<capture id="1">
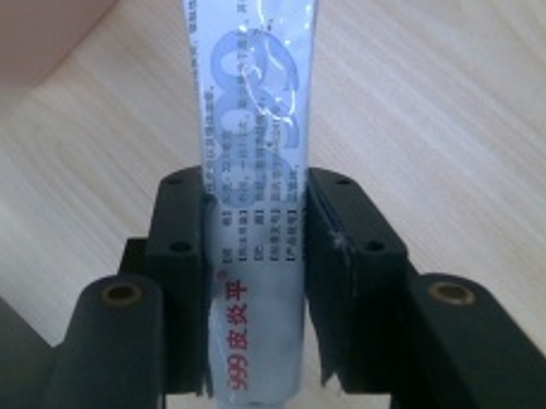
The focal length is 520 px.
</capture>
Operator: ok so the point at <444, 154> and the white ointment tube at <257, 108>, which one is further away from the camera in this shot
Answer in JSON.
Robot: {"value": "point at <444, 154>"}
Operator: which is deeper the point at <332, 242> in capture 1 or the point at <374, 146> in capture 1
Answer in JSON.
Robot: {"value": "point at <374, 146> in capture 1"}
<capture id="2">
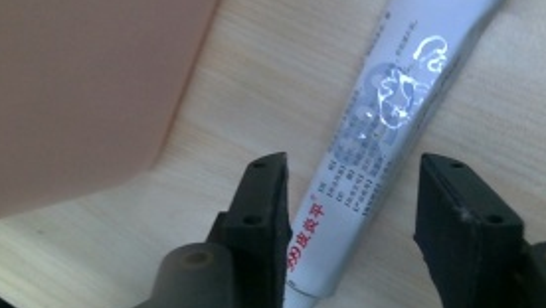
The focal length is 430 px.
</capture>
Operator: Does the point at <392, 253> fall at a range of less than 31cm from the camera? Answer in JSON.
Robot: {"value": true}
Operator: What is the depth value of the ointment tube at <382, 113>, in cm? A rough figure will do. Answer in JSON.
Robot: {"value_cm": 13}
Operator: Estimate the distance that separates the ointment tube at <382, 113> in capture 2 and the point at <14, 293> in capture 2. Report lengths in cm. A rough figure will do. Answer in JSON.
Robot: {"value_cm": 17}
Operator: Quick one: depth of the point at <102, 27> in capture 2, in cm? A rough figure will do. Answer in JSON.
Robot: {"value_cm": 10}
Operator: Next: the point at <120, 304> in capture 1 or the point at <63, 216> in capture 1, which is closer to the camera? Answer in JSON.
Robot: {"value": "point at <120, 304> in capture 1"}
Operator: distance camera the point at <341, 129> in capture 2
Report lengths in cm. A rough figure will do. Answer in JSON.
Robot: {"value_cm": 13}
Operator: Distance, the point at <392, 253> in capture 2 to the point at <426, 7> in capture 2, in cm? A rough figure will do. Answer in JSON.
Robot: {"value_cm": 8}
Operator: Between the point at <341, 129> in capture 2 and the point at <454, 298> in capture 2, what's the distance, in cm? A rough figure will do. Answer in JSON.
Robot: {"value_cm": 7}
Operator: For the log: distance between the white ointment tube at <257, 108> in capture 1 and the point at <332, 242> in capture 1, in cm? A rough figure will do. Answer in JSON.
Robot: {"value_cm": 3}
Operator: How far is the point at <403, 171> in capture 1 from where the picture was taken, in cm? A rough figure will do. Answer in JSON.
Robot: {"value_cm": 24}
